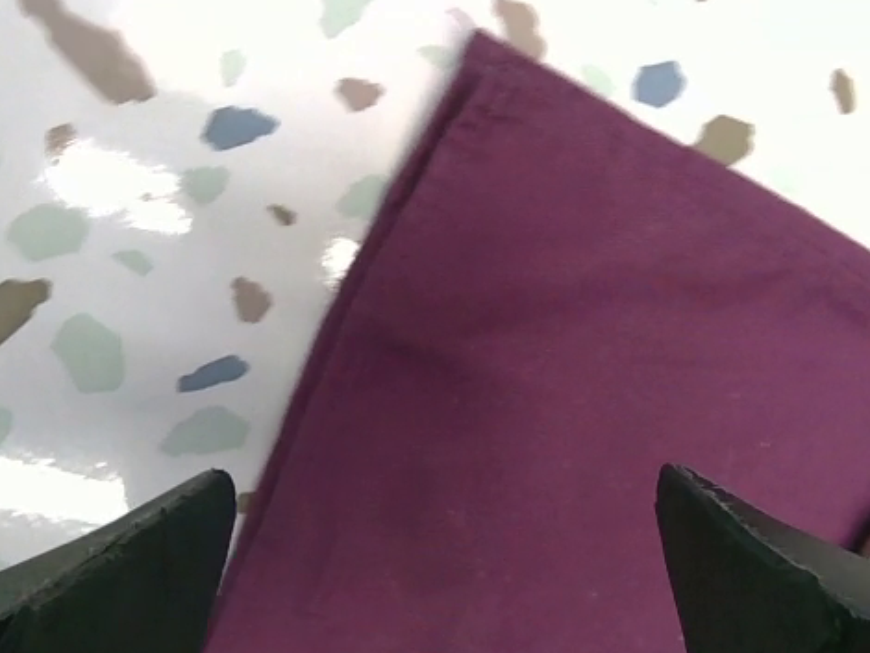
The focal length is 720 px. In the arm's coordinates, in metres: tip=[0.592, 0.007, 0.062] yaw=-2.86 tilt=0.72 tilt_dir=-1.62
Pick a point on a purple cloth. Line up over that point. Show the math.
Purple cloth: at (578, 309)
Going straight down, the gripper lands at: (406, 423)
Error right in the image ≈ 0.047 m
Error up in the image ≈ 0.029 m
Image right, in the arm's axes = (cos(yaw), sin(yaw)) = (cos(-2.86), sin(-2.86)) = (-0.961, -0.278)
Image up, in the arm's axes = (-sin(yaw), cos(yaw)) = (0.278, -0.961)
Move = error right × image right + error up × image up = 0.047 × (-0.961, -0.278) + 0.029 × (0.278, -0.961) = (-0.037, -0.041) m
New position = tip + move = (0.592, 0.007) + (-0.037, -0.041) = (0.555, -0.034) m
Length of the move = √((-0.037)² + (-0.041)²) = 0.055 m
Already lined up (within 0.02 m)? 0.055 ≥ 0.02, so no
